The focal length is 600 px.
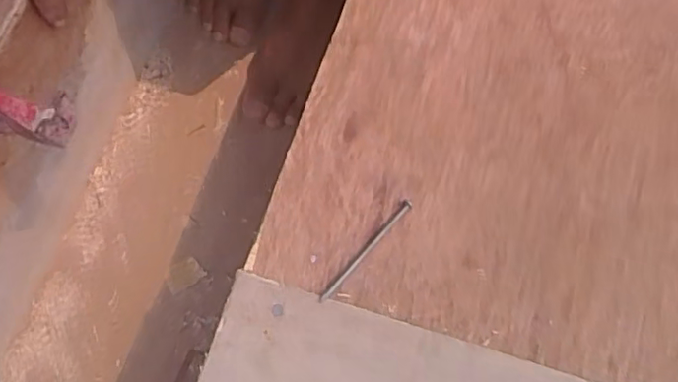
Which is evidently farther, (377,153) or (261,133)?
(261,133)

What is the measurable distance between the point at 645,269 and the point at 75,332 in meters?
0.444

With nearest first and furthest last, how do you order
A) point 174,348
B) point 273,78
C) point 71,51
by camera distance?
point 71,51 < point 174,348 < point 273,78

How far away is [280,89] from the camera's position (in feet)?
1.828

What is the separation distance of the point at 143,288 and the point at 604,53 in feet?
1.338

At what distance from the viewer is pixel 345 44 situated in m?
0.373

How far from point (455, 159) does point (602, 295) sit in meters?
0.112

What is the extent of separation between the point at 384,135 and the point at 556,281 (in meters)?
0.129

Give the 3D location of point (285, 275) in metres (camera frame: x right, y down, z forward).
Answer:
(-0.030, 0.047, 0.336)

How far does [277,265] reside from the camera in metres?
0.338

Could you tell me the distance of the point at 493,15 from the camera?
382 millimetres

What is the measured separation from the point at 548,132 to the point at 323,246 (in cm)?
15.2

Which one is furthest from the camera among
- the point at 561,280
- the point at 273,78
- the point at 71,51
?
the point at 273,78

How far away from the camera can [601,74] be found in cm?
37.2

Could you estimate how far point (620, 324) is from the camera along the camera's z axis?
328mm

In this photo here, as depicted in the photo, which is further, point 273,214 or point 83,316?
point 83,316

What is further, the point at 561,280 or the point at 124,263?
the point at 124,263

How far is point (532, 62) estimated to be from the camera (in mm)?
373

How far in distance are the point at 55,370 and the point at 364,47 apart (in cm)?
37.6

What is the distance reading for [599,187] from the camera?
351 millimetres

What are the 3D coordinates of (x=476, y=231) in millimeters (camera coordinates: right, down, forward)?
(79, 24, 346)

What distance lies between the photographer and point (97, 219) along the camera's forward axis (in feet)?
1.776

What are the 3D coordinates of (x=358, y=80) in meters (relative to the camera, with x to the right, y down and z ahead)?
(0.012, -0.068, 0.369)
